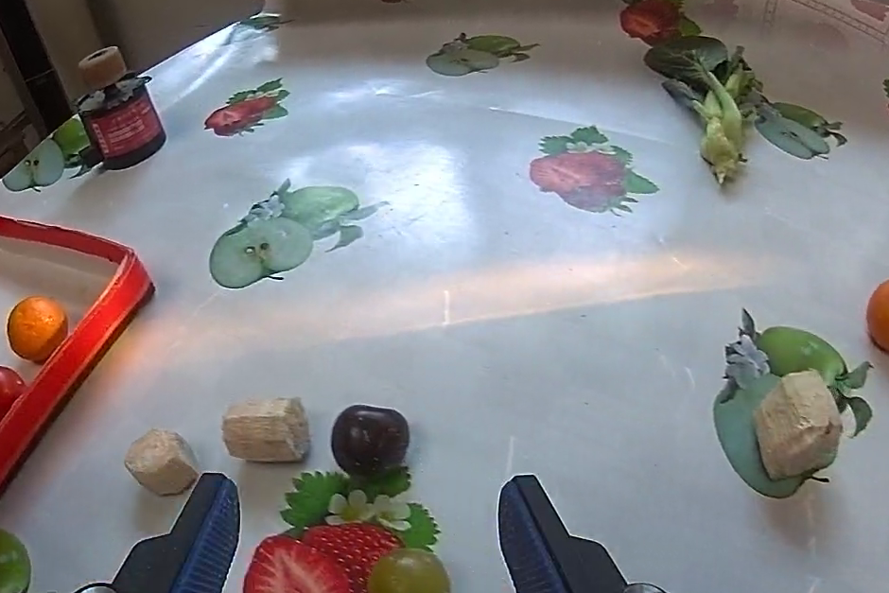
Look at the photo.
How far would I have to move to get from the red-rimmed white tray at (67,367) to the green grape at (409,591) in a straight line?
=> 7.4 inches.
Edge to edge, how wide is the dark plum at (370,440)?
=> 1.1 inches.
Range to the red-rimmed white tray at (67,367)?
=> 9.9 inches.
